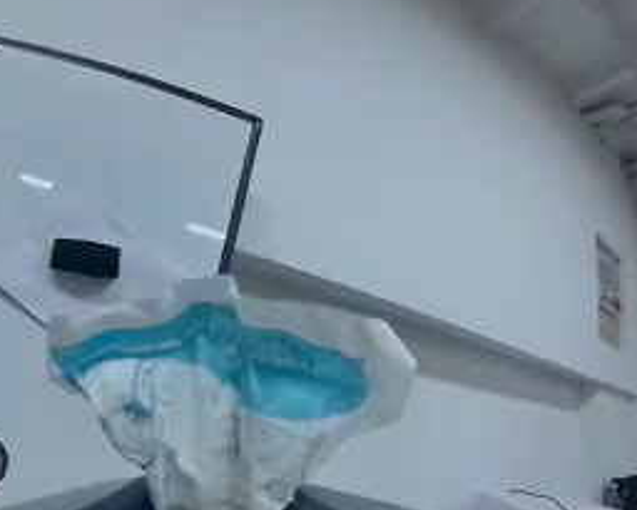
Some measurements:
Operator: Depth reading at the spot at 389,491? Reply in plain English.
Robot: I'd estimate 116.3 centimeters.
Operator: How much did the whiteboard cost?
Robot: Can't tell from the photo.
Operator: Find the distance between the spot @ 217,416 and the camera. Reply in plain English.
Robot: Approximately 8.2 centimeters.
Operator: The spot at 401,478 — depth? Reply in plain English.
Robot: Approximately 120.2 centimeters.
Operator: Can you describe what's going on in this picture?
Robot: A white, crinkly item with a wide teal band, which looks like a diaper, is held up at the bottom of the view. Behind it are a plain white wall and a dark-framed whiteboard with a black object on it. The view is tilted, with part of the ceiling showing at the upper right.
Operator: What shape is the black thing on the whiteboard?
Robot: It is roughly a rectangular block.
